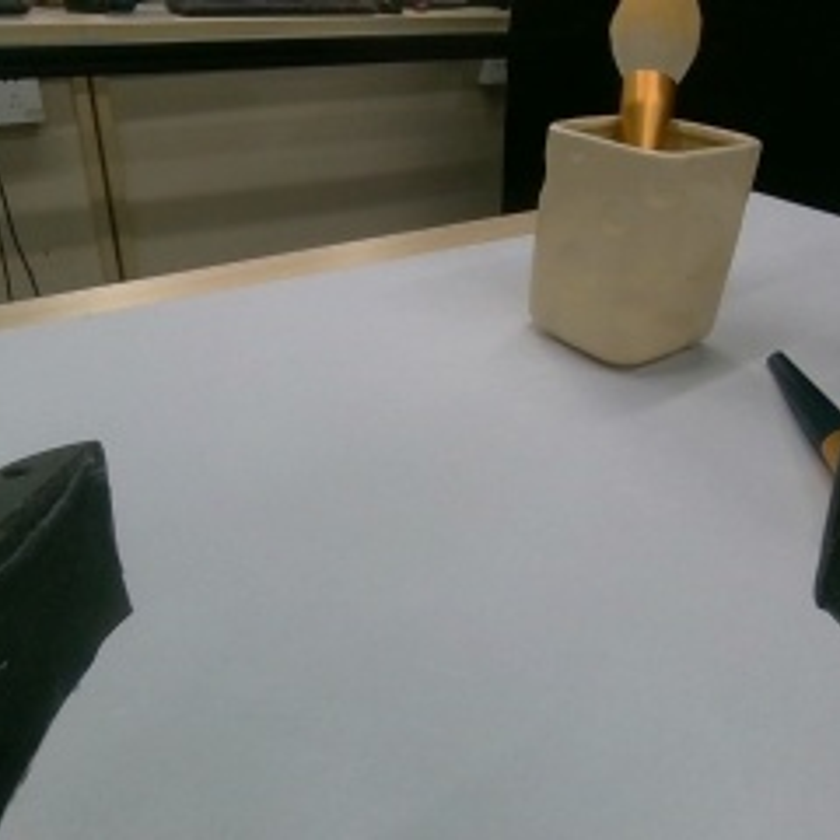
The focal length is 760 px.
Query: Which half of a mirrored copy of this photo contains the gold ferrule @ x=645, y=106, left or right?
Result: left
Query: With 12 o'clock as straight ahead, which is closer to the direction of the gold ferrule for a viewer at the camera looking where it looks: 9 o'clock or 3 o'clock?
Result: 3 o'clock
